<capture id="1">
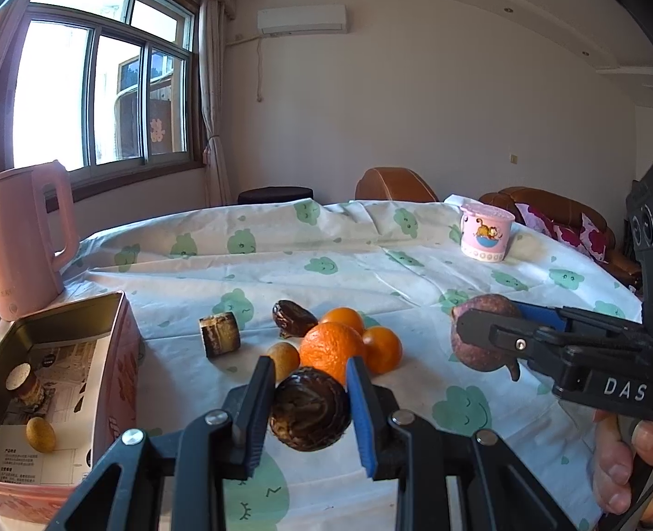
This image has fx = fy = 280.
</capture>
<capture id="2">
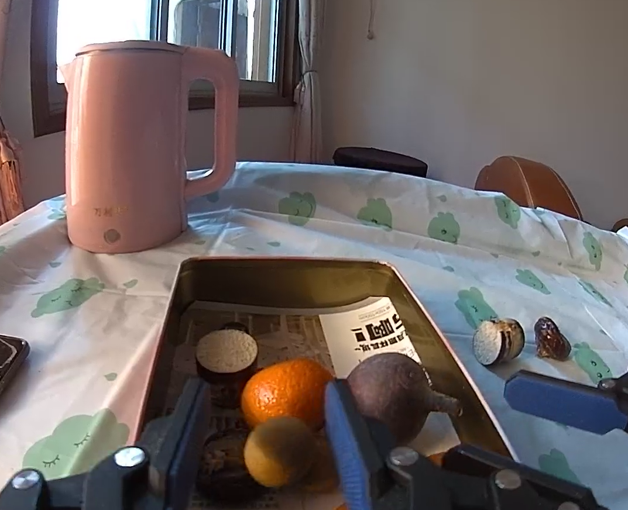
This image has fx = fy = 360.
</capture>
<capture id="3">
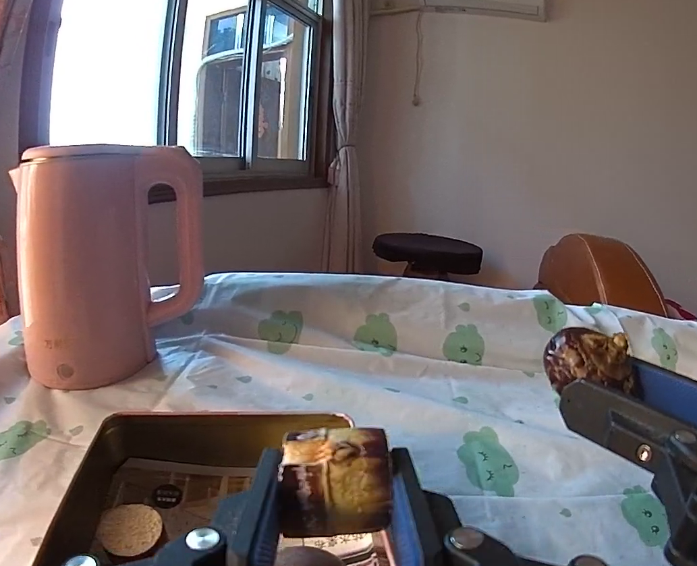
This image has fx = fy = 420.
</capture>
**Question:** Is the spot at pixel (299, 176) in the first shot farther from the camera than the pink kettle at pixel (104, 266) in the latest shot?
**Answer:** Yes

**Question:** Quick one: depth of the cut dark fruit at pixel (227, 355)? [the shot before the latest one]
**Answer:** 0.172 metres

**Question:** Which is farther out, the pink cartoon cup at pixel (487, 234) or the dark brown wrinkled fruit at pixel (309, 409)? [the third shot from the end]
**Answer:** The pink cartoon cup

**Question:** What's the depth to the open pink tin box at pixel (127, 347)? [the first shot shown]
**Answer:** 0.172 metres

